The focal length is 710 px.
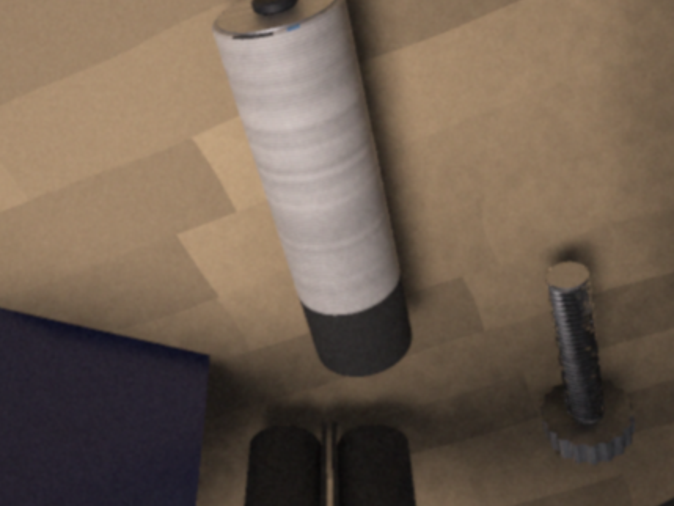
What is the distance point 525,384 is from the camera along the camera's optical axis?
123 millimetres

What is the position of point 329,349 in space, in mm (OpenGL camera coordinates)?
(-1, -13, -97)

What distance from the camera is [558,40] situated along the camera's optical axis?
0.09 meters

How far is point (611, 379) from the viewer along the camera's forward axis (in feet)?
0.41

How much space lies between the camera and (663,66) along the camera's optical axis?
90 mm

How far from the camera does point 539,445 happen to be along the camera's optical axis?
134 mm

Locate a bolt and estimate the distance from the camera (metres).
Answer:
[583,407], 0.113 metres

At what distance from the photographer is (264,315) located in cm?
10.9

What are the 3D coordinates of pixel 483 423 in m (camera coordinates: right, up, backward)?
(0.026, -0.031, -0.129)

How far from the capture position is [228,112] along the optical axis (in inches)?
3.50

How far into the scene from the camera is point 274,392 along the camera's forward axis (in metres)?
0.12

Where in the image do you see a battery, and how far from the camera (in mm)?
(319, 168), 78 mm

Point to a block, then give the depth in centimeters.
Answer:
(43,494), 8.4 centimeters
